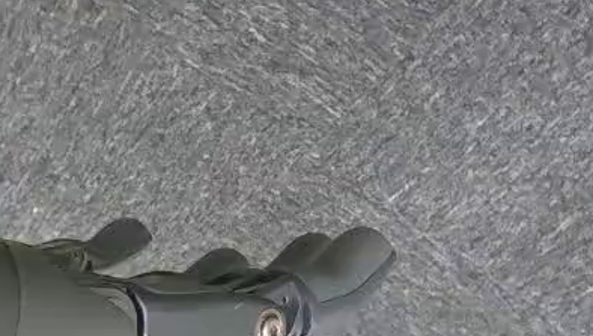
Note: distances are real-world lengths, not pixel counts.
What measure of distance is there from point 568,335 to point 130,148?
60.7 centimetres

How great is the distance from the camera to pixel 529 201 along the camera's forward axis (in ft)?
2.54

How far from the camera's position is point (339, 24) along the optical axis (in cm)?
68.0

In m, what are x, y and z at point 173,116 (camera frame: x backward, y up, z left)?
(-0.765, 0.061, 0.147)

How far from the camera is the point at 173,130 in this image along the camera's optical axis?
2.545ft

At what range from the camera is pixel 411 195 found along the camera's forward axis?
789mm

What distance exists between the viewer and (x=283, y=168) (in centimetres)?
78.8

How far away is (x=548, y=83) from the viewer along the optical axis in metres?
0.69

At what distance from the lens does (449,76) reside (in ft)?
2.29

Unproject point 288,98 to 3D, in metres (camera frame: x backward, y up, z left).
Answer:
(-0.735, 0.078, 0.012)

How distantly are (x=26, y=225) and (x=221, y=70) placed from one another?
395mm

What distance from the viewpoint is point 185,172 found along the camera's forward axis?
809mm

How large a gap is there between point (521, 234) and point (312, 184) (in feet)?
0.82

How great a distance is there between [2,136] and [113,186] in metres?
0.16

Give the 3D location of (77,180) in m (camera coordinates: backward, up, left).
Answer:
(-0.835, -0.016, 0.291)

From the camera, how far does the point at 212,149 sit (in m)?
0.78

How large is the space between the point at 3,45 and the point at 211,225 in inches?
13.45

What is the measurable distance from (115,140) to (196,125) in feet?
0.36
